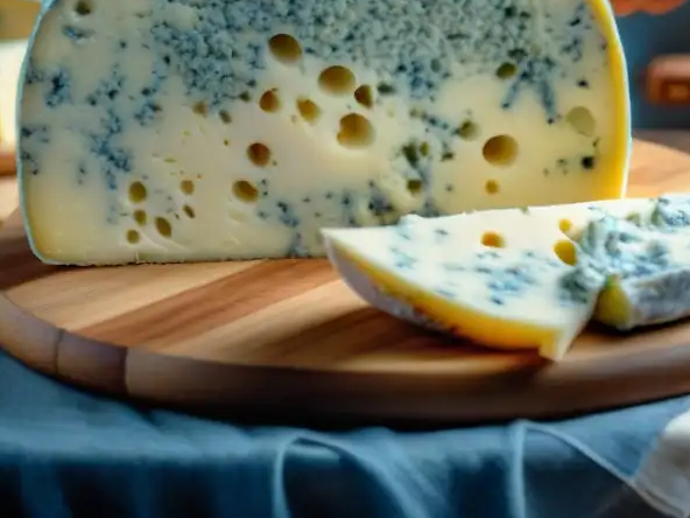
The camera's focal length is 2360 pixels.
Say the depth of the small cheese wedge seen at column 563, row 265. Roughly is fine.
About 35 inches
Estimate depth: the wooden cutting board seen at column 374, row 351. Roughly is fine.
About 34 inches
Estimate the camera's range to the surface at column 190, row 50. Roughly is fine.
About 38 inches
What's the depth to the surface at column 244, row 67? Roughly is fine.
About 38 inches
